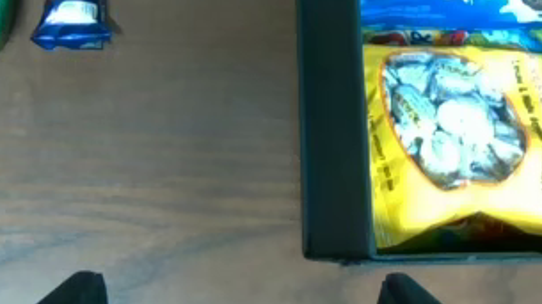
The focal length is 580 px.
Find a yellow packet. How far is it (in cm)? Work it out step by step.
Location: (507, 139)
Edges: (527, 231), (528, 53)
Span in pixels = sqrt((528 - 527)^2 + (231 - 53)^2) = 178 px
True span ≈ 9.0 cm
Depth = focal length * true span / span in pixels = 580 * 9.0 / 178 = 29.3 cm
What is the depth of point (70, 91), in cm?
29.9
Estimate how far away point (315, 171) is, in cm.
28.8
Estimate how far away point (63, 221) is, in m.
0.28
